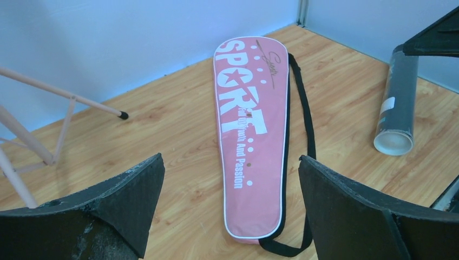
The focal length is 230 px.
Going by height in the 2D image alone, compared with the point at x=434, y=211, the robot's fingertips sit higher.
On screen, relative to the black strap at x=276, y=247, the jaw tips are higher.
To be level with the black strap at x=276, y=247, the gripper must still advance 0.3 inches.
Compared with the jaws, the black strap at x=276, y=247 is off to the right.
